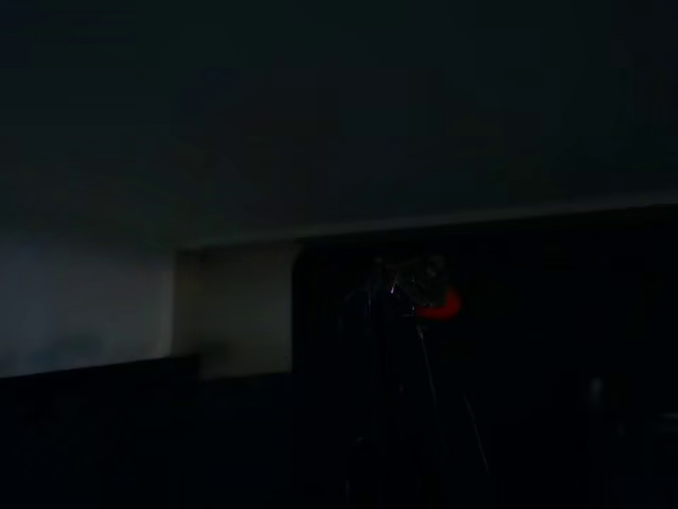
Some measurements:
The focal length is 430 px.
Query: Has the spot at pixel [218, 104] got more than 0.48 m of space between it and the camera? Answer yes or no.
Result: No
